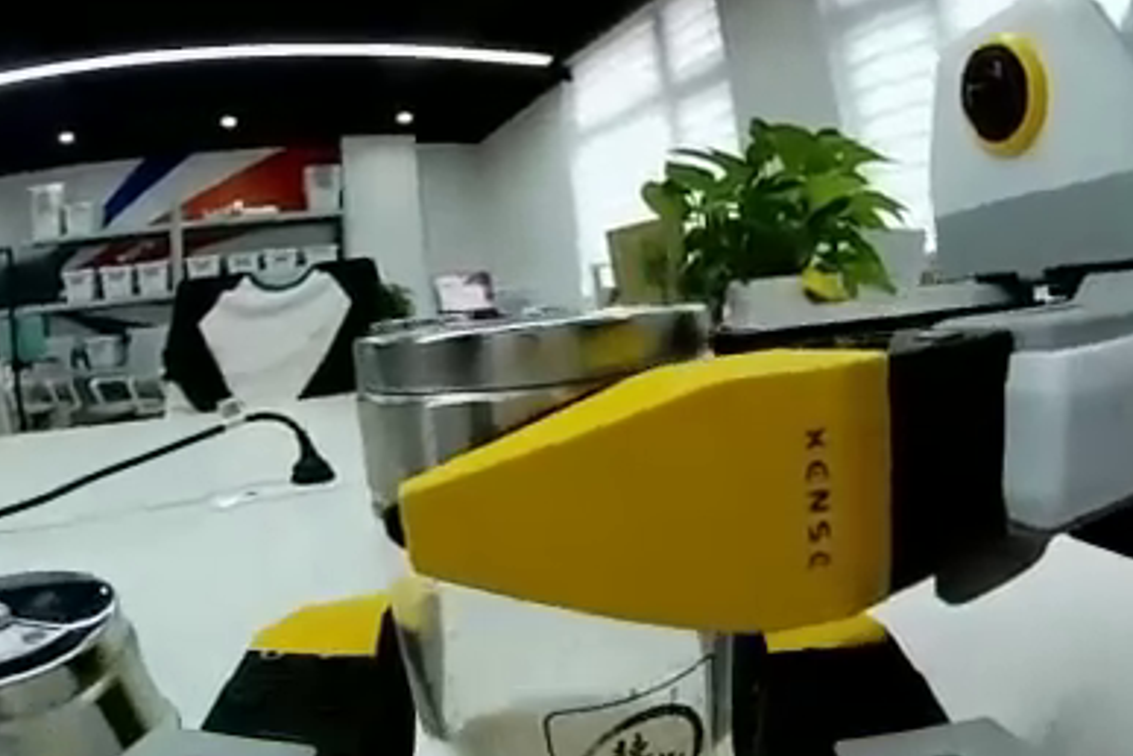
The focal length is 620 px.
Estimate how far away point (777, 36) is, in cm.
265.7
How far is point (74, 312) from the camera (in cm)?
372.2
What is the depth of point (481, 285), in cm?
342.4
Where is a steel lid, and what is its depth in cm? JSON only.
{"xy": [566, 347], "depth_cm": 6.6}
